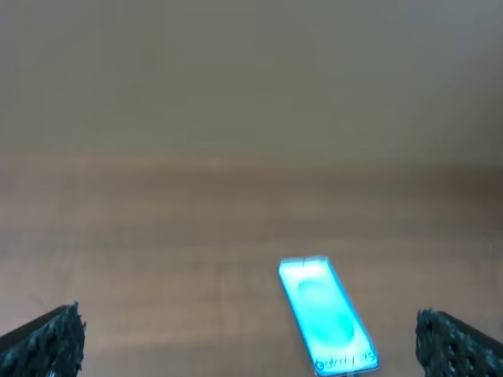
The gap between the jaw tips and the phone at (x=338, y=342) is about 31 cm.
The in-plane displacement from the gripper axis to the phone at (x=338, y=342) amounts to 8 cm to the right and 22 cm down.
